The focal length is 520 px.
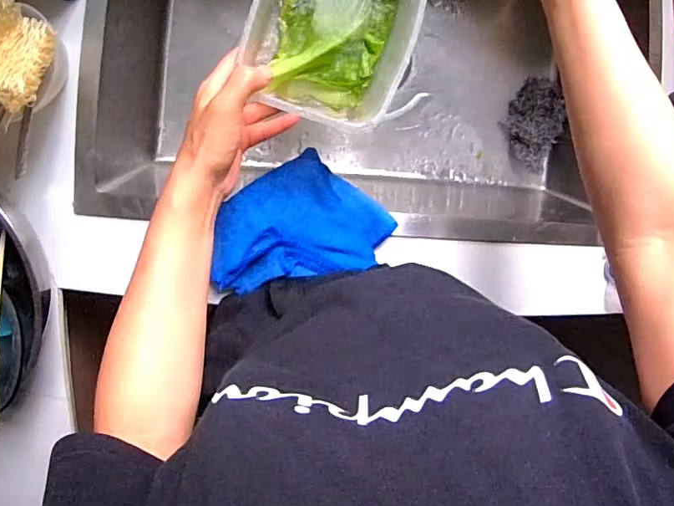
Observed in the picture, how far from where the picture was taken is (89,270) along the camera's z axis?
0.493 m

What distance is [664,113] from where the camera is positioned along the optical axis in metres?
0.281

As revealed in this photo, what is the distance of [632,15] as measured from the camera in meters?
0.622

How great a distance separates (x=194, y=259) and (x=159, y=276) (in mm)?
28

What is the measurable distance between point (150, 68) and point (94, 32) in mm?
189

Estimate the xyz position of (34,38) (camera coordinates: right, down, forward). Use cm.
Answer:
(-24.3, -16.7, 33.5)

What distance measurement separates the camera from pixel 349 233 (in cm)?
48.7

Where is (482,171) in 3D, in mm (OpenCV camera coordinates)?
(214, -116, 725)

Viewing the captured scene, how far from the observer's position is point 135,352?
0.330m

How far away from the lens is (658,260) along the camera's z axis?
0.262m

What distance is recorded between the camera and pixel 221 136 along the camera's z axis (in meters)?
0.349

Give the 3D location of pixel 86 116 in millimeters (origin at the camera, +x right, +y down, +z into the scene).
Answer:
(-245, -130, 448)

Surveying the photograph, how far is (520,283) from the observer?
531 mm

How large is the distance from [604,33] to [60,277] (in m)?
0.539

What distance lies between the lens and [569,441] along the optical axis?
0.205 meters
